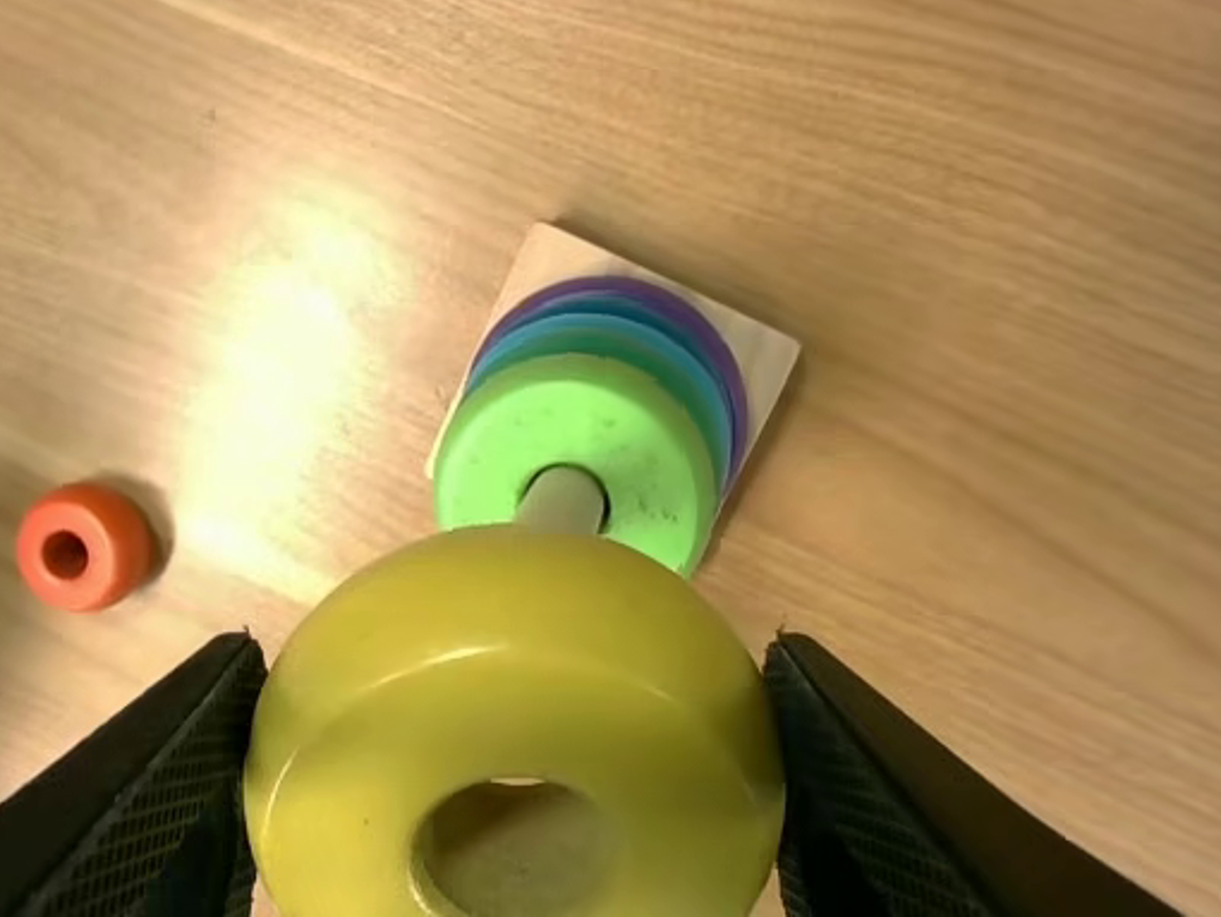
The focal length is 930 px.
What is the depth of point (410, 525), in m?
0.30
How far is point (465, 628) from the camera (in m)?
0.07
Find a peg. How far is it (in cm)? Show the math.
Location: (559, 503)
Edge pixels: (521, 497), (608, 501)
Size in pixels = sqrt((608 - 521)**2 + (501 - 497)**2) = 87 px
Physical size ~ 1.5 cm
Distance from the camera = focal length * physical size / size in pixels = 930 * 1.5 / 87 = 16.0 cm
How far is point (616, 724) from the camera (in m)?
0.07
